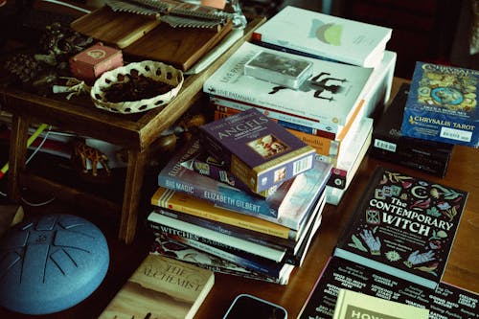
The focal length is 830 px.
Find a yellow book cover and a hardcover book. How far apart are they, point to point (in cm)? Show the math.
Yellow book cover: at (216, 213), depth ~ 108.5 cm
Hardcover book: at (244, 201), depth ~ 106.4 cm
Difference across the image ~ 4.0 cm
Depth difference = 108.5 - 106.4 = 2.1 cm
Straight-line distance = sqrt(difference across the image**2 + depth difference**2) = sqrt(4.0**2 + 2.1**2) = 4.5 cm
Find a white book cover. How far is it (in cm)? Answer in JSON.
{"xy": [301, 102], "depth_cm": 116.5}
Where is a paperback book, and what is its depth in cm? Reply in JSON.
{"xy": [260, 237], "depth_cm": 107.3}
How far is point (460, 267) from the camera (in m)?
1.12
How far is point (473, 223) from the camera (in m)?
1.19
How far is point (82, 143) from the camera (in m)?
1.20
